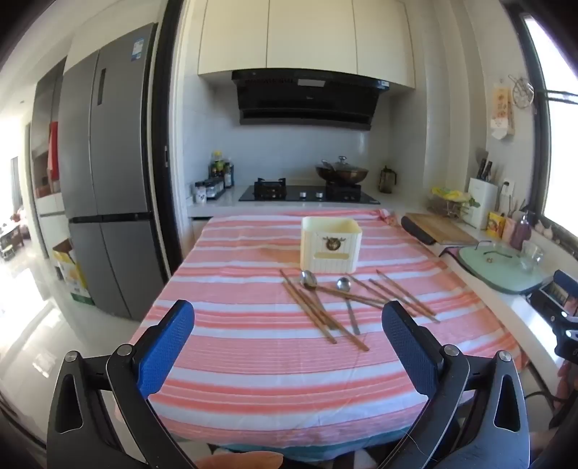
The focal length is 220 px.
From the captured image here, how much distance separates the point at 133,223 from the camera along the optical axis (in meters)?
0.986

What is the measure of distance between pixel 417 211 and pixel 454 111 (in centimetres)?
68.4

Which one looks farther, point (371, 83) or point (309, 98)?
point (309, 98)

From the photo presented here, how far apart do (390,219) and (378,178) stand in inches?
26.96

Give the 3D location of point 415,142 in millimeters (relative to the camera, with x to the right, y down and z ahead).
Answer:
(782, -586, 1108)

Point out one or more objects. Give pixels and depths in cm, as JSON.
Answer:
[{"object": "pink striped tablecloth", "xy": [253, 346], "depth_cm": 37.7}, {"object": "fridge", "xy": [105, 202], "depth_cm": 93.5}, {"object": "cream utensil holder", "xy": [331, 250], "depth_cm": 58.8}]

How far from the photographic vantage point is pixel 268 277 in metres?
0.598

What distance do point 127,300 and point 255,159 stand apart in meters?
1.348

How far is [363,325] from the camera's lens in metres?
0.427

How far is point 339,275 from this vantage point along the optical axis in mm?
612

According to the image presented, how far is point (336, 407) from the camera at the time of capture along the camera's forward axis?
0.253 metres

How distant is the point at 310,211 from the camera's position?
1.027 m

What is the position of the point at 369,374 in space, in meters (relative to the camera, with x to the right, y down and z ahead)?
(0.139, 0.231, 0.308)

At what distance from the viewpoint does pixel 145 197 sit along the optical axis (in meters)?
0.935

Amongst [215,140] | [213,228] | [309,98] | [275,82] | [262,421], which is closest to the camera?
[262,421]

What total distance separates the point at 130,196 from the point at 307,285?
99.2 cm

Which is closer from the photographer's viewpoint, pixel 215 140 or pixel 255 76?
pixel 255 76

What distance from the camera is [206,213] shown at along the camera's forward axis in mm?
1042
